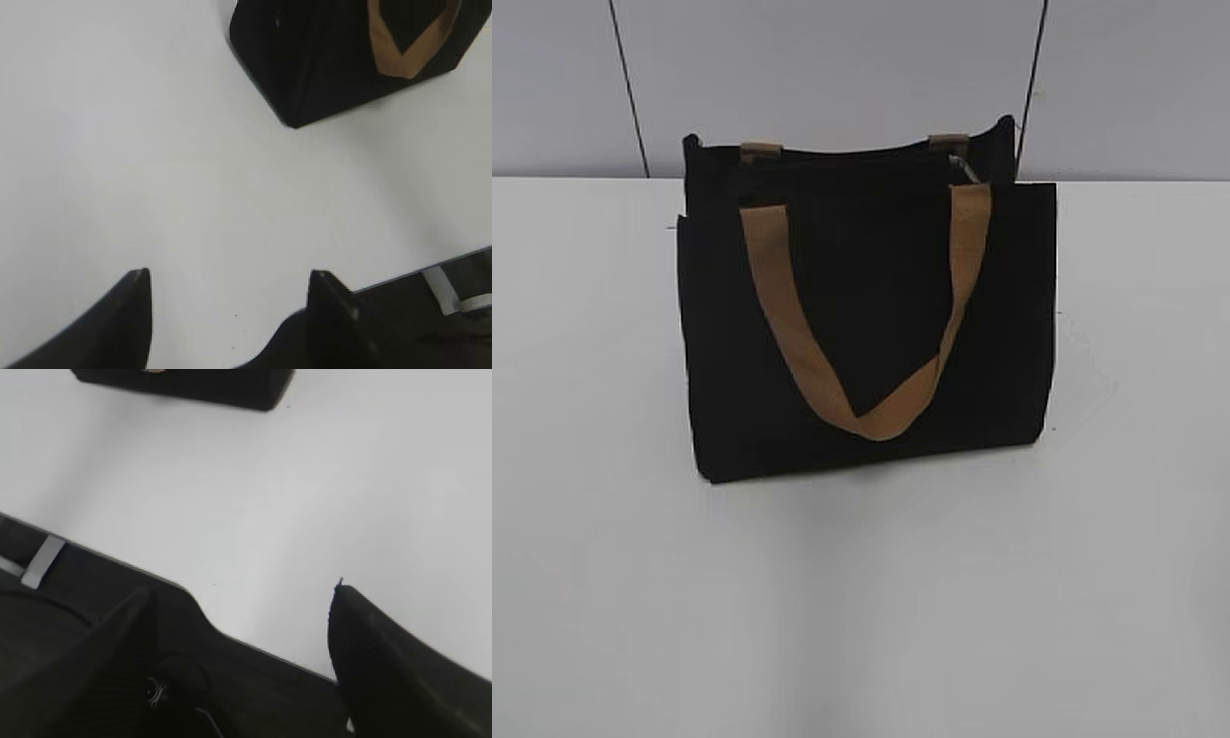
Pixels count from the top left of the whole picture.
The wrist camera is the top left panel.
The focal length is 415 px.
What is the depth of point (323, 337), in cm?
10.5
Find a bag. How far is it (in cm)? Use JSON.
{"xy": [331, 59], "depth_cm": 37.9}
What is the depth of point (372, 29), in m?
0.369
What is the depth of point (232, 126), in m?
0.424
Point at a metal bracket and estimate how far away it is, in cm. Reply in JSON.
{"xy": [446, 293], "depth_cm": 35.9}
